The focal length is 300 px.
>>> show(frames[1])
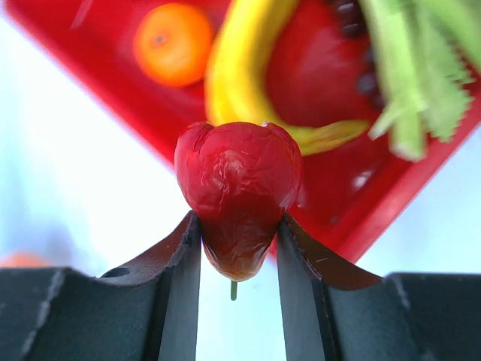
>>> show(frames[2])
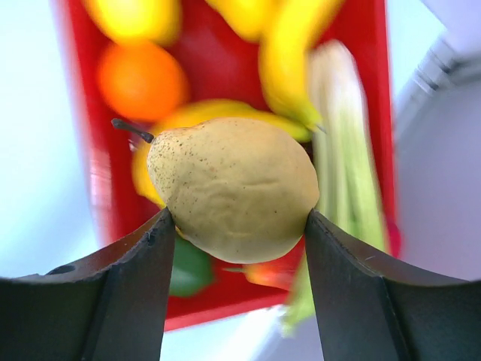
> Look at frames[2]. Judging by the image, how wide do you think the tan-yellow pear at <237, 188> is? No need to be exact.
Something like 7 centimeters.
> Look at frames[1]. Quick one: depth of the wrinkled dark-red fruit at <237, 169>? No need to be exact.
It's about 11 centimeters away.
